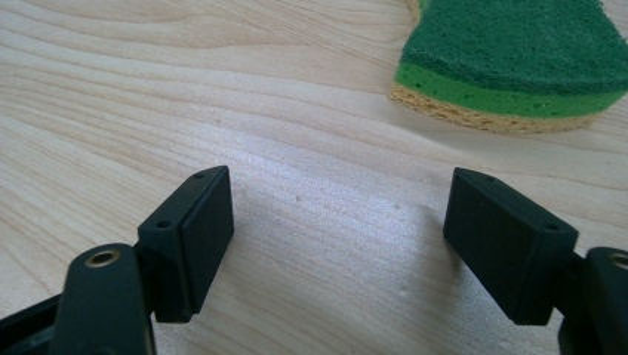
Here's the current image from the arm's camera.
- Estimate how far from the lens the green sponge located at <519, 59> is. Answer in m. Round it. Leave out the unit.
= 0.11
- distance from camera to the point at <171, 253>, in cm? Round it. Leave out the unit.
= 6
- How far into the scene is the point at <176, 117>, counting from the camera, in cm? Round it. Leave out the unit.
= 13
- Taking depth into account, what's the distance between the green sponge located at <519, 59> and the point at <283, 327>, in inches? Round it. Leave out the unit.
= 4
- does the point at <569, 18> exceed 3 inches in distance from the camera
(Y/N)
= Y
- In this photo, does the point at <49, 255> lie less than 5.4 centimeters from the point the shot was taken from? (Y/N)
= N
